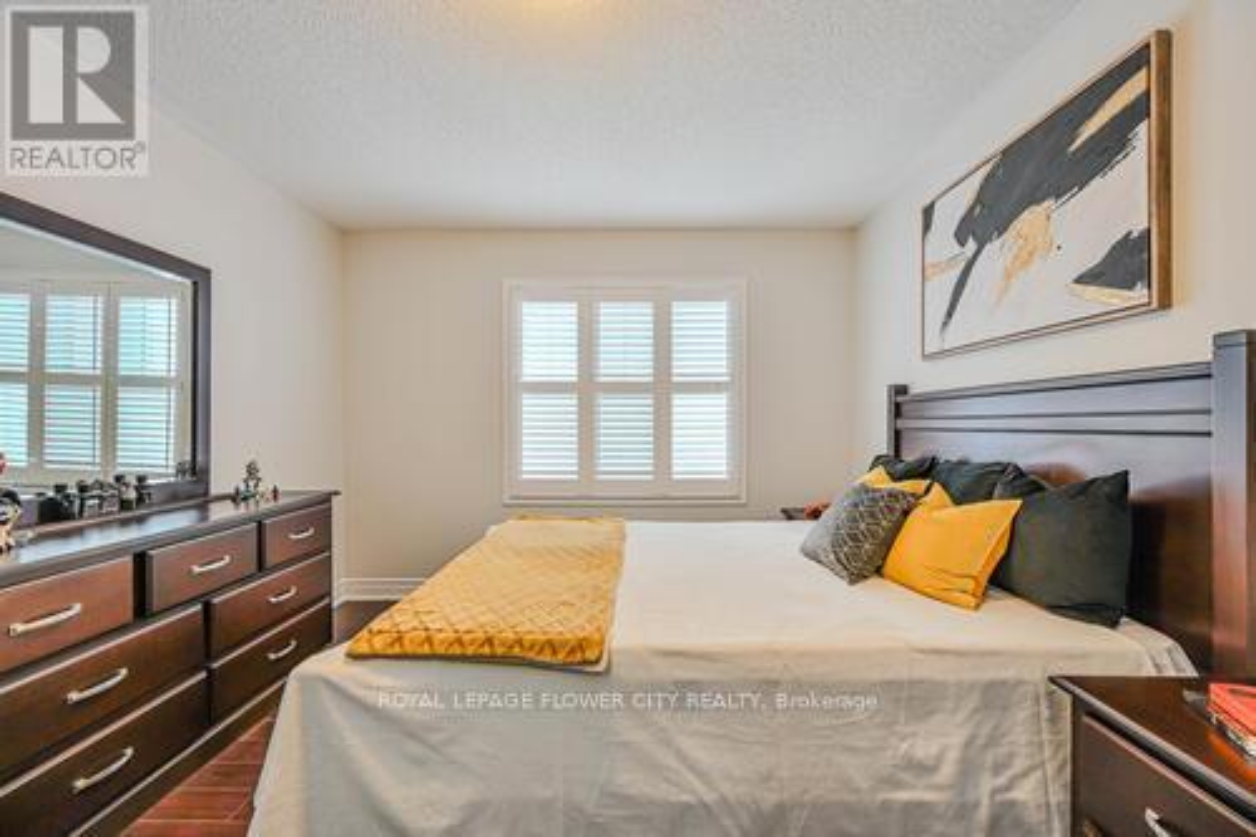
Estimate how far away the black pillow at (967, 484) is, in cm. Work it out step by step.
Edge pixels: (932, 475), (1004, 475)
Physical span ≈ 26.2 cm
Apparent span = 1004 - 932 = 72 px
Focal length ≈ 620 px
Depth = focal length × physical span / apparent span = 620 × 26.2 / 72 = 225.6 cm
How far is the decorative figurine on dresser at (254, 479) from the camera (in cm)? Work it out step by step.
Edge pixels: (232, 491), (280, 491)
Physical span ≈ 21.7 cm
Apparent span = 280 - 232 = 48 px
Depth = focal length × physical span / apparent span = 620 × 21.7 / 48 = 280.3 cm
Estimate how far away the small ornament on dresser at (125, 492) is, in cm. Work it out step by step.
Edge pixels: (124, 474), (130, 511)
Physical span ≈ 14.2 cm
Apparent span = √((130 - 124)² + (511 - 474)²) = 37 px
Depth = focal length × physical span / apparent span = 620 × 14.2 / 37 = 237.9 cm
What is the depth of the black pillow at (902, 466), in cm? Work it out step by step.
Edge pixels: (868, 468), (935, 468)
Physical span ≈ 29.3 cm
Apparent span = 935 - 868 = 67 px
Depth = focal length × physical span / apparent span = 620 × 29.3 / 67 = 271.1 cm
